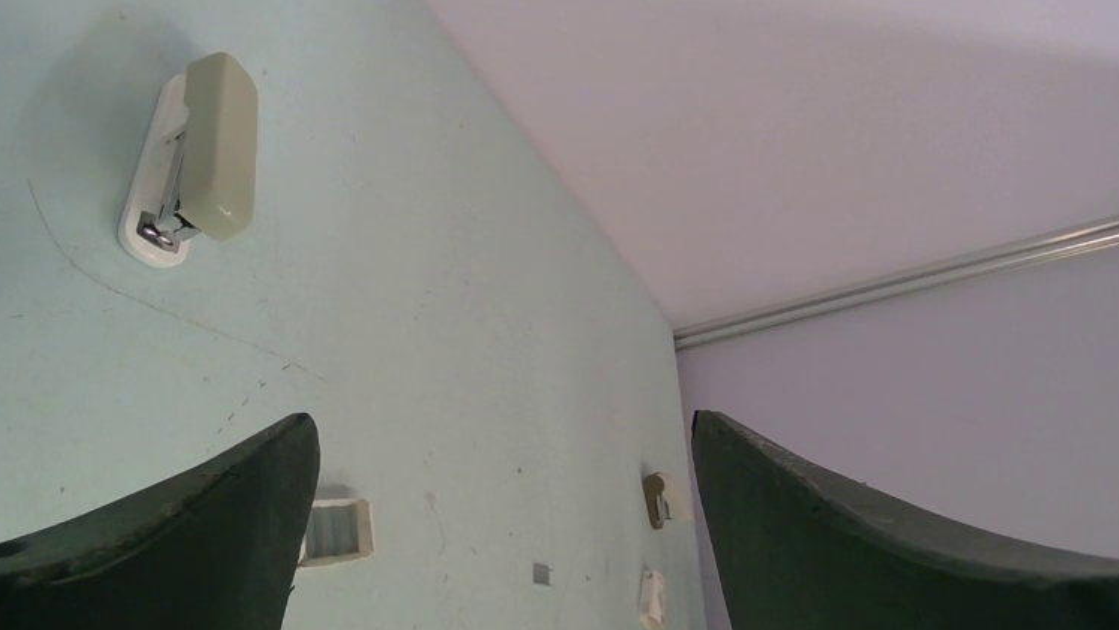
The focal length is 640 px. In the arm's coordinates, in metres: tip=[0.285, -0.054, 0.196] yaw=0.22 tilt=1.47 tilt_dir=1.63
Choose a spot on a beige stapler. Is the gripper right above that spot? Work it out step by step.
Beige stapler: pixel (192, 195)
Going straight down, the gripper lands at: (73, 528)
Gap right in the image ≈ -0.017 m, ignoring height (the point only appears right of the landing spot because of the viewpoint)
Gap up in the image ≈ 0.126 m
Image right, in the arm's axes = (cos(yaw), sin(yaw)) = (cos(0.22), sin(0.22)) = (0.976, 0.218)
Image up, in the arm's axes = (-sin(yaw), cos(yaw)) = (-0.218, 0.976)
Move = gap right × image right + gap up × image up = -0.017 × (0.976, 0.218) + 0.126 × (-0.218, 0.976) = (-0.044, 0.119) m
New position = tip + move = (0.285, -0.054) + (-0.044, 0.119) = (0.241, 0.065) m
Distance to move = √((-0.044)² + 0.119²) = 0.127 m
Lined up (within 0.02 m)? 0.127 ≥ 0.02, so no
